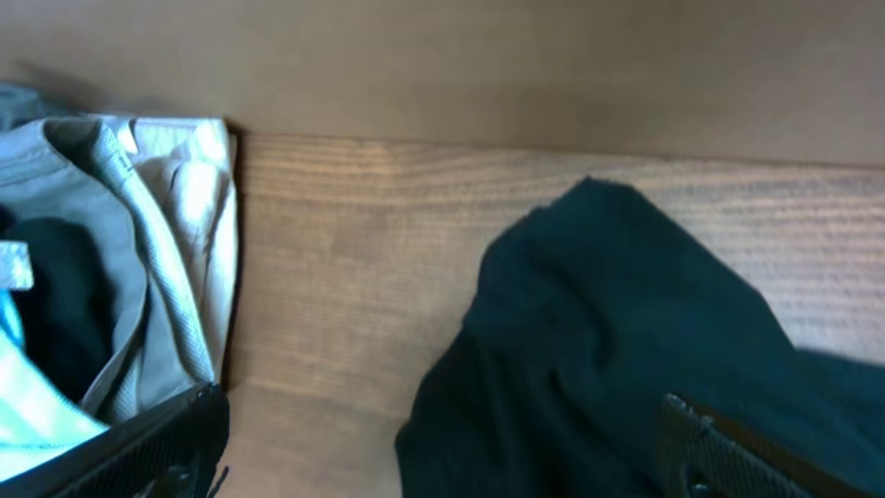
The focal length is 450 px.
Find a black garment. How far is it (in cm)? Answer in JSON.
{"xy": [65, 303], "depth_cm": 22.5}
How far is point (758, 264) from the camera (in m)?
0.224
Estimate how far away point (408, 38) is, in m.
0.183
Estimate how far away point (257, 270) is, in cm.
29.9
